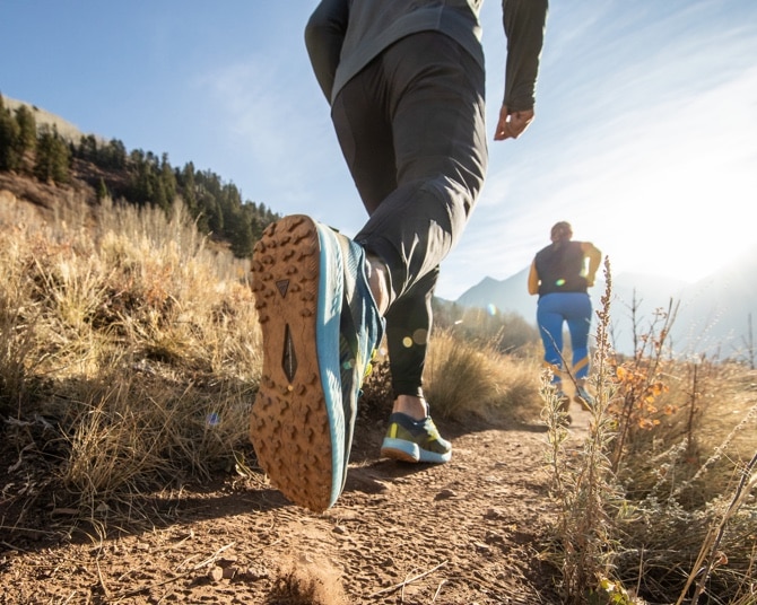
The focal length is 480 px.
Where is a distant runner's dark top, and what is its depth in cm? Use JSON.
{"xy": [560, 268], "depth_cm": 442.3}
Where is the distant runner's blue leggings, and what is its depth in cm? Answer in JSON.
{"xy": [554, 330], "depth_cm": 438.2}
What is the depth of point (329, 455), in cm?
127.2
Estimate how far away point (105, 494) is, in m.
1.568
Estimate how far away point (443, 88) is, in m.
1.599
